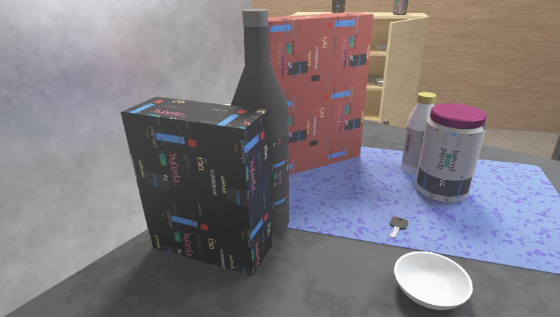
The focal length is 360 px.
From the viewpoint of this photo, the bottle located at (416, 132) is 25 inches away.
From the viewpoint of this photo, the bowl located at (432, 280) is 17 inches away.
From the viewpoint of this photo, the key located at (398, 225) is 21 inches away.
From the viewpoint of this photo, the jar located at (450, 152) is 22 inches away.
